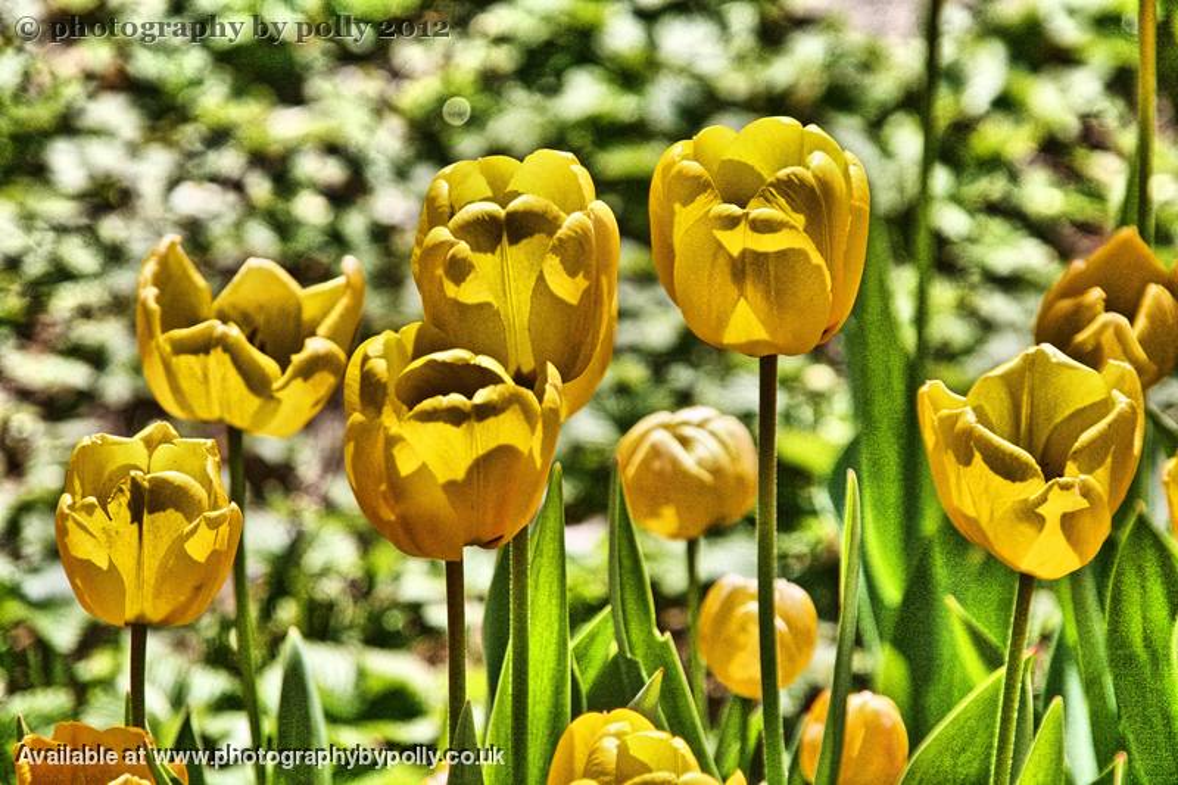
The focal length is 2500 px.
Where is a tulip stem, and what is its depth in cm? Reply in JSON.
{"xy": [455, 644], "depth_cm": 66.5}
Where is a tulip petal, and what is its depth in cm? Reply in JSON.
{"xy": [751, 282], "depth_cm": 68.1}
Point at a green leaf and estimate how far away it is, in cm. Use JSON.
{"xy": [885, 426], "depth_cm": 86.4}
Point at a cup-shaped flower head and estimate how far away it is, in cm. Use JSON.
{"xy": [522, 265], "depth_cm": 66.9}
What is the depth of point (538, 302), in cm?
66.8
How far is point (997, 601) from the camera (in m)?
0.879
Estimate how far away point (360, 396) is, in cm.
65.6
